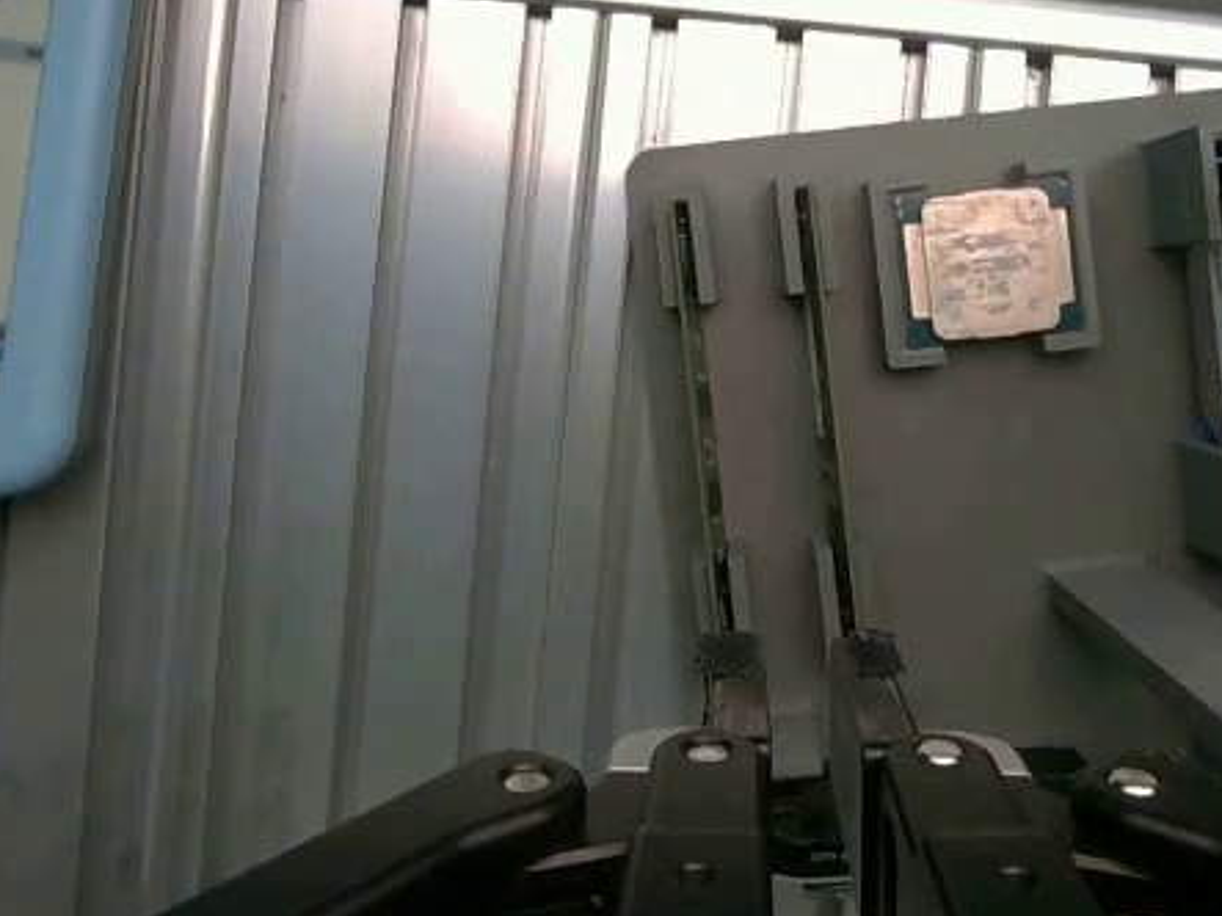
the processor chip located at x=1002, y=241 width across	1.7 inches
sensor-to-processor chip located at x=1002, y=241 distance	12.7 inches
